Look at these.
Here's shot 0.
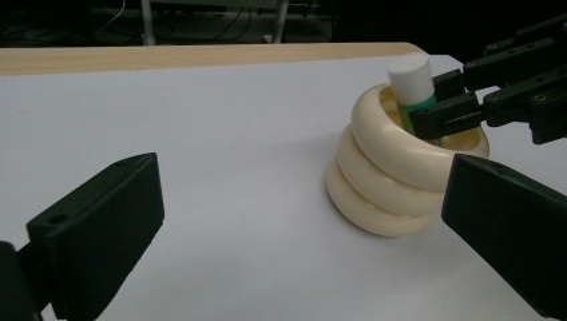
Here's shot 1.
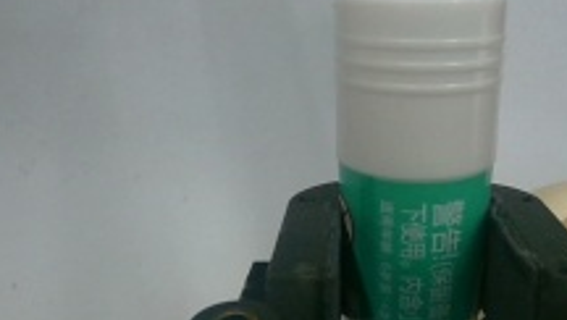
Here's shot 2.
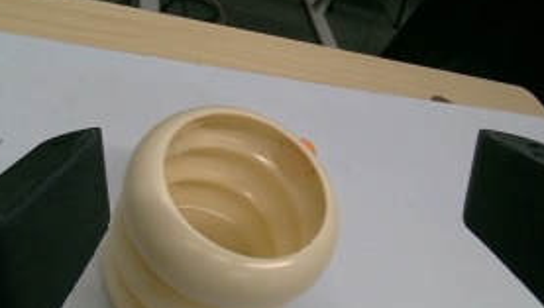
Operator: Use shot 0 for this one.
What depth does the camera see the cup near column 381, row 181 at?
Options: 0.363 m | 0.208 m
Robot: 0.208 m
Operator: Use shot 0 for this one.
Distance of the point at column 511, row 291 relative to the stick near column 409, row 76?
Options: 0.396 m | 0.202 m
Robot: 0.202 m
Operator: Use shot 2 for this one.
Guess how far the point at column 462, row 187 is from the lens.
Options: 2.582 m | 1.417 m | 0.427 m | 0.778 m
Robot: 0.427 m
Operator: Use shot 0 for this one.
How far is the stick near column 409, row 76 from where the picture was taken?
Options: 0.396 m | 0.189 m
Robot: 0.189 m
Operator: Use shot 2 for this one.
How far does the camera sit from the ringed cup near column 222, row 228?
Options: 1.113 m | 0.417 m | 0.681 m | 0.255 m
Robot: 0.255 m
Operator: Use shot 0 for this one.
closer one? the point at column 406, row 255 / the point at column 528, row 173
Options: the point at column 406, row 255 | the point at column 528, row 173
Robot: the point at column 406, row 255
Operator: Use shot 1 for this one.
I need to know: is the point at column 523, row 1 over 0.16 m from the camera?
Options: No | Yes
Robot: Yes
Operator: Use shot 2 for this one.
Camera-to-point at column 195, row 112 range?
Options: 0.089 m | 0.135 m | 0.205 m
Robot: 0.205 m
